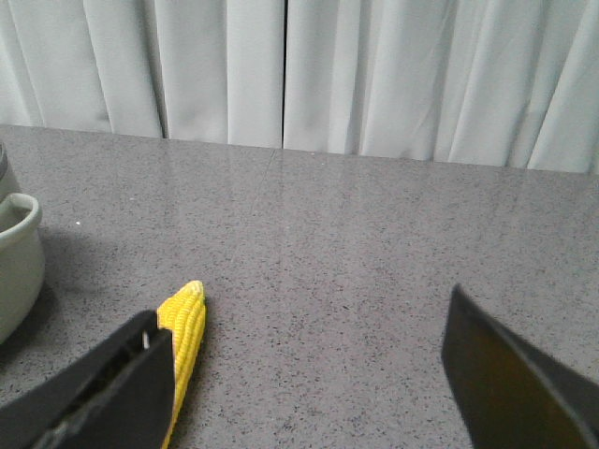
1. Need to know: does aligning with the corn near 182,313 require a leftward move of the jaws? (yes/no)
yes
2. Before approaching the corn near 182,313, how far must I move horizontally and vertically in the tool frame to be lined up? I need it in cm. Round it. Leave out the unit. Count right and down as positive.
-10, 13
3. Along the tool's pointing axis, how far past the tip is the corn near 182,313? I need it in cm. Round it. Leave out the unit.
22
